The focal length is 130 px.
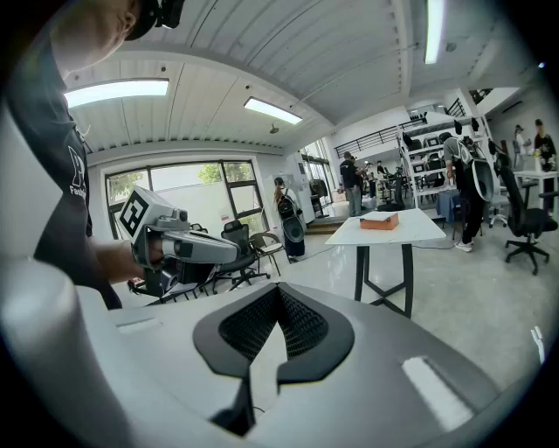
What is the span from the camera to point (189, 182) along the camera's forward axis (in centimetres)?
260.0

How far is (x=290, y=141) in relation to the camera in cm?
373.8

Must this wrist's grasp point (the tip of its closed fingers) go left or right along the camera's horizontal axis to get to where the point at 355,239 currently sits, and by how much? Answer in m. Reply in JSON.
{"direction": "right", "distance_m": 0.476}

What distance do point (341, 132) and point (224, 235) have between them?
6482 mm

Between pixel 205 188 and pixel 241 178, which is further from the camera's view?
pixel 241 178

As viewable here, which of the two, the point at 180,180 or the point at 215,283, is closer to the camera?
the point at 215,283

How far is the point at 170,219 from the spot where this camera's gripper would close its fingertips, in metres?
0.17

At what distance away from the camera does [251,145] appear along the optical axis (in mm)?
3264

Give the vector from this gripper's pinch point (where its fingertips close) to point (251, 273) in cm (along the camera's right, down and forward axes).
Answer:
(-47.8, 85.0, 200.7)

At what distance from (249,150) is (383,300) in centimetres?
389.0

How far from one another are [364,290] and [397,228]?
2.836 ft

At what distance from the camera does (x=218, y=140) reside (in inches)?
103.24

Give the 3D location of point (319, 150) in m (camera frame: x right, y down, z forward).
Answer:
(1.705, -3.051, 5.336)

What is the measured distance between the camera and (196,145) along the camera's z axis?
229.4 cm

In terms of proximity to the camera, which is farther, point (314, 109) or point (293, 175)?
point (293, 175)

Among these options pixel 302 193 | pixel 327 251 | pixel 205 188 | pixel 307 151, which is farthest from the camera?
pixel 307 151

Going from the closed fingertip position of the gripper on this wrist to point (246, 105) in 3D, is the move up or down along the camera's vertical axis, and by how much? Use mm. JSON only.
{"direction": "up", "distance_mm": 1609}

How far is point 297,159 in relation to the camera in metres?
4.81

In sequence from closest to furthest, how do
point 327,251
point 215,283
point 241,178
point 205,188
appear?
point 215,283
point 327,251
point 205,188
point 241,178

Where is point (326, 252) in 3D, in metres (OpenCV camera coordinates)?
(0.871, 0.621, 2.410)

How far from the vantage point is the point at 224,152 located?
9.396 feet

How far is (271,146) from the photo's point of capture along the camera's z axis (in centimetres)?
378.4

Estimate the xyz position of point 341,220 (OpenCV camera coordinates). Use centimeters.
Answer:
(165.0, 0.3, 342.1)

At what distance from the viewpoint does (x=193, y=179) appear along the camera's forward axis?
2.66 meters

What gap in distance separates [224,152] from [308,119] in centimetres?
219.4

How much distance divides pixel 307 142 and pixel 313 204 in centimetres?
207.7

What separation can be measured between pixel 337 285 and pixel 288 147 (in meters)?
4.12
